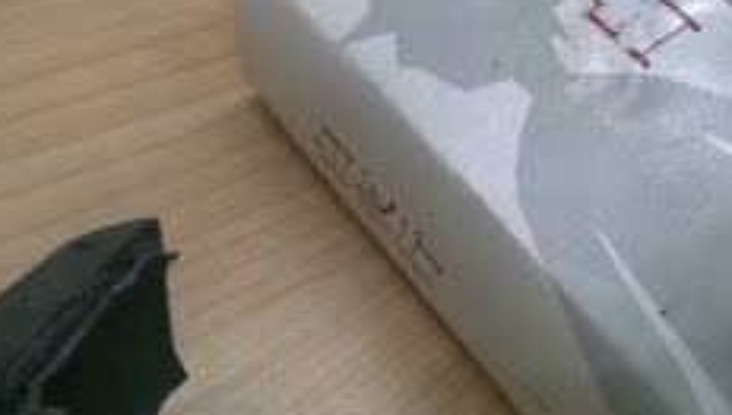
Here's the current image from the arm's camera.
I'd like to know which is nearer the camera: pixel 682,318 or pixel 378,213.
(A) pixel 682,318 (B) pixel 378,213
A

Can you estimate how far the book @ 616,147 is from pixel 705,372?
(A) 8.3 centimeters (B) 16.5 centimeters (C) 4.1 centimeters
C

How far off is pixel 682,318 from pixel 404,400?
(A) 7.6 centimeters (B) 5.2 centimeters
B

